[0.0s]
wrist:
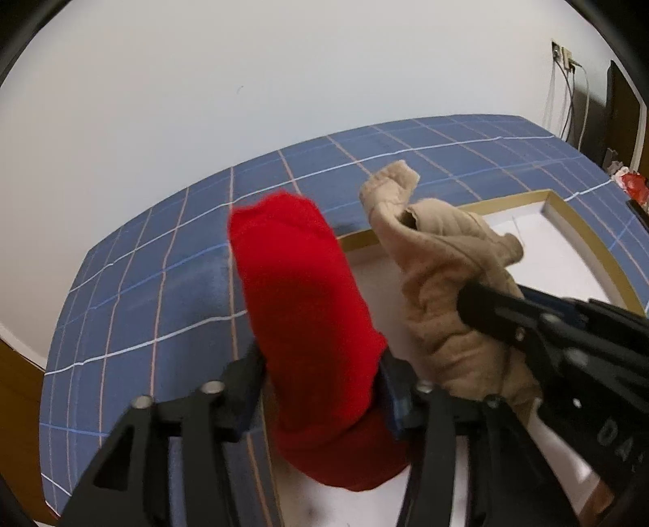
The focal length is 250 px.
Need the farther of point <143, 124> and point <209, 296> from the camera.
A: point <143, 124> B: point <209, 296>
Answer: A
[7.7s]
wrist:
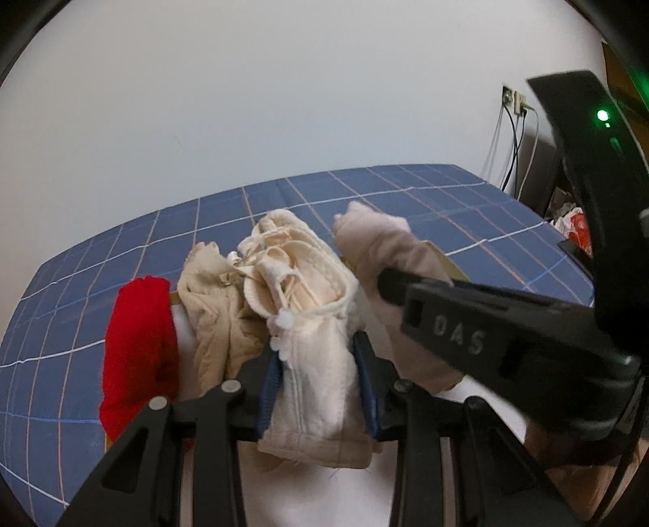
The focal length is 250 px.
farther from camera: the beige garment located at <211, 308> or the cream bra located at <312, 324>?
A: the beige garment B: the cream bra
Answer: A
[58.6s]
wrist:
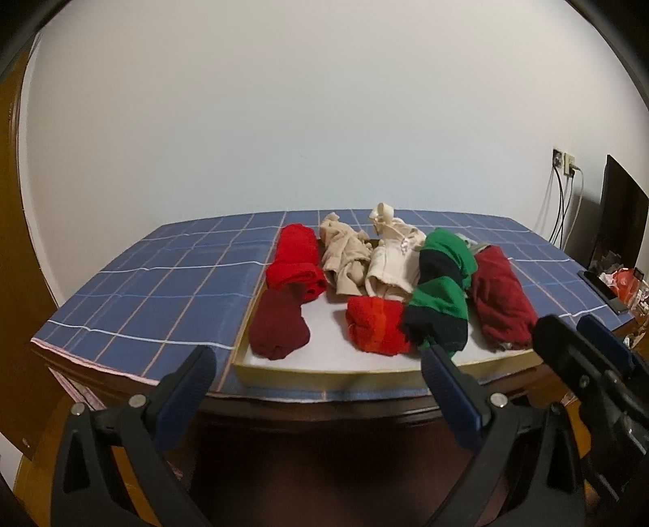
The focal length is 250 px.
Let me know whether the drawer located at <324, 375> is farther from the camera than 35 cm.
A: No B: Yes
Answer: A
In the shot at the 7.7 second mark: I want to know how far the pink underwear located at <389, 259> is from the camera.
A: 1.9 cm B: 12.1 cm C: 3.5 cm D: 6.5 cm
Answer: B
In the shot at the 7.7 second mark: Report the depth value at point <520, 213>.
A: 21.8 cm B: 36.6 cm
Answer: B
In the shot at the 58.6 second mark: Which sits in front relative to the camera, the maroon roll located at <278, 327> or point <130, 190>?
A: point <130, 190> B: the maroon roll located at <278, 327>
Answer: B
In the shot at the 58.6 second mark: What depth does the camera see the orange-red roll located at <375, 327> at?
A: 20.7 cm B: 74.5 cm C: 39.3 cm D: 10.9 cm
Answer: A
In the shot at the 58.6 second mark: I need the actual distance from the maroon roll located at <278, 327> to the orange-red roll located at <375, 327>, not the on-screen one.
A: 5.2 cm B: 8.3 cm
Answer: B
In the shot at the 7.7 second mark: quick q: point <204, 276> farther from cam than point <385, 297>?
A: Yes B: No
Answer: A
